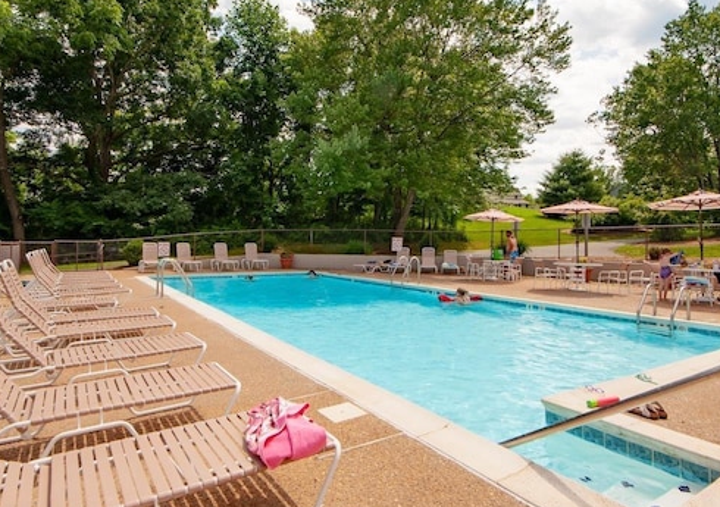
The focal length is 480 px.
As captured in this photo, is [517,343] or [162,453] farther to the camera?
[517,343]

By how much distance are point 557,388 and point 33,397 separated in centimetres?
585

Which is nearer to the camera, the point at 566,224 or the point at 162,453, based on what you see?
the point at 162,453

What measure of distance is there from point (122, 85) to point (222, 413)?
83.6ft

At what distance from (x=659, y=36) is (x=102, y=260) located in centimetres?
3532

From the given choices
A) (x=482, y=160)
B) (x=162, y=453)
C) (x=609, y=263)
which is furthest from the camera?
(x=482, y=160)

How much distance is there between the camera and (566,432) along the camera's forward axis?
4.48 m

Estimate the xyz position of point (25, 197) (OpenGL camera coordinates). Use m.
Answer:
(-17.10, 2.89, -25.32)

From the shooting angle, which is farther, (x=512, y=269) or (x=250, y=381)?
(x=512, y=269)

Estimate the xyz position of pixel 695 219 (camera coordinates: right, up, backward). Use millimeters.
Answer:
(22972, 2314, -31389)

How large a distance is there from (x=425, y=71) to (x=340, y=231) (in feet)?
26.5

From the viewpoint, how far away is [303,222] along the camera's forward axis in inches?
1037

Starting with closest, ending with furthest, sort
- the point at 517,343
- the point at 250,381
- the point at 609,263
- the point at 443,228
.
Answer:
the point at 250,381
the point at 517,343
the point at 609,263
the point at 443,228

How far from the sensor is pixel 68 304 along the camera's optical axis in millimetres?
7422

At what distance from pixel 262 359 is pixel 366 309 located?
6.82m

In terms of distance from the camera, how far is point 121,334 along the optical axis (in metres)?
7.10

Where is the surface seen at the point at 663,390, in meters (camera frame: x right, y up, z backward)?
(1.49, -0.67, -2.28)

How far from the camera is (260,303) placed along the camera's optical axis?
43.9 ft

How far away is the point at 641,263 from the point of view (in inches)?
569

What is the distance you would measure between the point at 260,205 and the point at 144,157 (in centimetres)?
721

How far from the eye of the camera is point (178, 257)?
19.5 metres

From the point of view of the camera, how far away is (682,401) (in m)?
4.33

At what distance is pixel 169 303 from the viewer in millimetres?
10048
